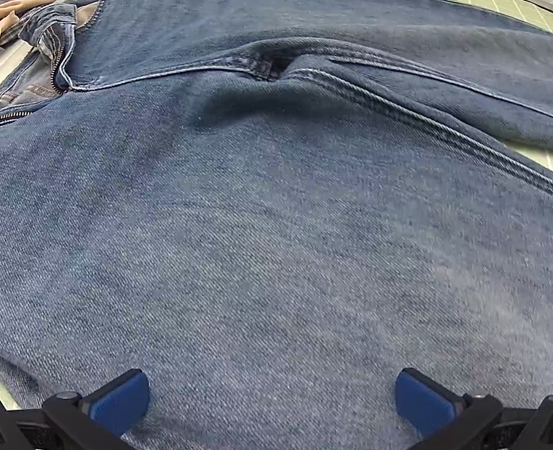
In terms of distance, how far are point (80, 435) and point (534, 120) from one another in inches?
11.96

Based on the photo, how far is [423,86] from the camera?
215 mm

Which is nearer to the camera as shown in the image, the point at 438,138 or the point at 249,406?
the point at 249,406

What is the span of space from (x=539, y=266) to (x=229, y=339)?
0.548 feet

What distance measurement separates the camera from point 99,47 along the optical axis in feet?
0.920

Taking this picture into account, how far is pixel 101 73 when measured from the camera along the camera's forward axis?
0.838 ft

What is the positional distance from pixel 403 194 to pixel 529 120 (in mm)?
133

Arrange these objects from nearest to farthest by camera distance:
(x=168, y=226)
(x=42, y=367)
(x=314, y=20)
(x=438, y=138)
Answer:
(x=42, y=367) < (x=168, y=226) < (x=438, y=138) < (x=314, y=20)

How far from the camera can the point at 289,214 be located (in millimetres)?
181

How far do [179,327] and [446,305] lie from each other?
4.68 inches

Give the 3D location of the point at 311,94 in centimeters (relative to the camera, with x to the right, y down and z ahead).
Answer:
(2.0, -7.5, 20.5)

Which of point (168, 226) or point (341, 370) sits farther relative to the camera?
point (168, 226)

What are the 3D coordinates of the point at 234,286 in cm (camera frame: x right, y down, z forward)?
(-1.8, 2.6, 16.0)

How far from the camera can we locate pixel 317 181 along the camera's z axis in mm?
191

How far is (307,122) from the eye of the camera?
0.682 ft

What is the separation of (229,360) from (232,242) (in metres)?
0.054

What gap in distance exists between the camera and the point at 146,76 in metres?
0.222

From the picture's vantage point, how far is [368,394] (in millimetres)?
137

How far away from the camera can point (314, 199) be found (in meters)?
0.186

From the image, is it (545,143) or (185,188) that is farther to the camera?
(545,143)

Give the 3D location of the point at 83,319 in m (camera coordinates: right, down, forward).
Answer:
(-0.085, 0.039, 0.147)

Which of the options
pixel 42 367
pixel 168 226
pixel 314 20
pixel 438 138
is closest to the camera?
pixel 42 367

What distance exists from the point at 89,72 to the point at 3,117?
0.261 feet
